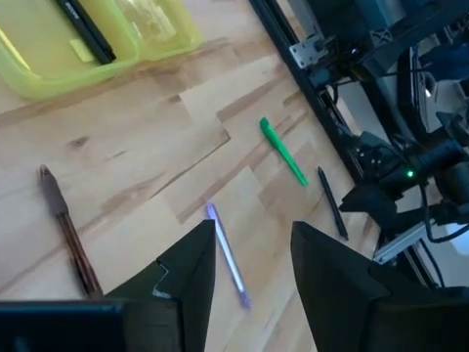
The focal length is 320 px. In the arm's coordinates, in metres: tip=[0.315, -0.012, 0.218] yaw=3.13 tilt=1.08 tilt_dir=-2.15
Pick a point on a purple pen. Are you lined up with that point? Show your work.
Purple pen: pixel (228, 256)
Spot straight below the gripper: (44, 295)
Offset right in the image ≈ 0.184 m
Offset up in the image ≈ 0.060 m
Image right, in the arm's axes = (cos(yaw), sin(yaw)) = (cos(3.13), sin(3.13)) = (-1.000, 0.012)
Image up, in the arm's axes = (-sin(yaw), cos(yaw)) = (-0.012, -1.000)
Move = offset right × image right + offset up × image up = 0.184 × (-1.000, 0.012) + 0.060 × (-0.012, -1.000) = (-0.185, -0.058) m
New position = tip + move = (0.315, -0.012) + (-0.185, -0.058) = (0.130, -0.070) m
Distance to move = √((-0.185)² + (-0.058)²) = 0.194 m
Lined up (within 0.02 m)? 0.194 ≥ 0.02, so no
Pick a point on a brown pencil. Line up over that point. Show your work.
Brown pencil: pixel (67, 225)
Spot straight below the gripper: (44, 295)
Offset right in the image ≈ 0.003 m
Offset up in the image ≈ 0.056 m
Image right, in the arm's axes = (cos(yaw), sin(yaw)) = (cos(3.13), sin(3.13)) = (-1.000, 0.012)
Image up, in the arm's axes = (-sin(yaw), cos(yaw)) = (-0.012, -1.000)
Move = offset right × image right + offset up × image up = 0.003 × (-1.000, 0.012) + 0.056 × (-0.012, -1.000) = (-0.004, -0.056) m
New position = tip + move = (0.315, -0.012) + (-0.004, -0.056) = (0.311, -0.068) m
Distance to move = √((-0.004)² + (-0.056)²) = 0.056 m
Lined up already (within 0.02 m)? 0.056 ≥ 0.02, so no
